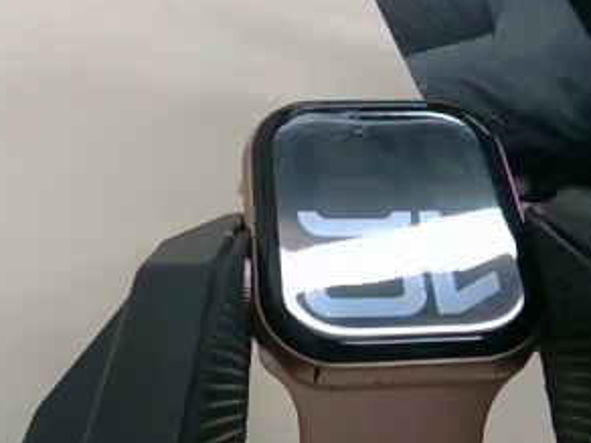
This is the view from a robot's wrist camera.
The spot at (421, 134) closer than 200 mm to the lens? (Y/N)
Y
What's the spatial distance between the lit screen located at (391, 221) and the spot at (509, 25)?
approx. 1029 mm
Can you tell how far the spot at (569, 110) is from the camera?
approx. 1021 mm
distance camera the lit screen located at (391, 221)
approx. 100 mm
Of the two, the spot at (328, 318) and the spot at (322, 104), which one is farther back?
the spot at (322, 104)
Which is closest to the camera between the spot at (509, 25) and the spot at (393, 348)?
the spot at (393, 348)
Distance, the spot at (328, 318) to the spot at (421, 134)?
approx. 34 mm
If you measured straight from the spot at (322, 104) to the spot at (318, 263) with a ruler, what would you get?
approx. 30 mm
